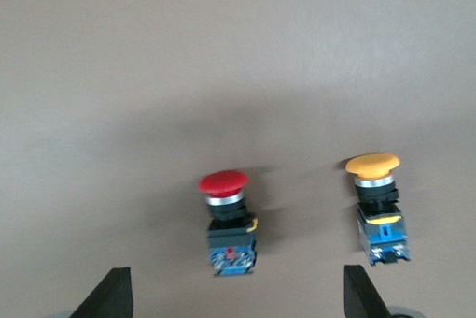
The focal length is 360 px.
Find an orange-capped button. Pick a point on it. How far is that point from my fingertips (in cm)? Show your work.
Where the fingertips would meet: at (237, 272), depth ≈ 16.4 cm
Orange-capped button: at (378, 206), depth ≈ 26.3 cm
Forward = object depth − fingertip depth = 26.3 − 16.4 = 9.9 cm
Right of the fingertips ≈ 9.6 cm
Down from the fingertips ≈ -1.2 cm
Distance = √(forward² + right² + down²) = √(9.9² + 9.6² + (-1.2)²) = 13.8 cm
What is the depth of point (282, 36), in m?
0.276
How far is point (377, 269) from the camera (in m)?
0.300
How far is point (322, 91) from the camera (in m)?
0.280
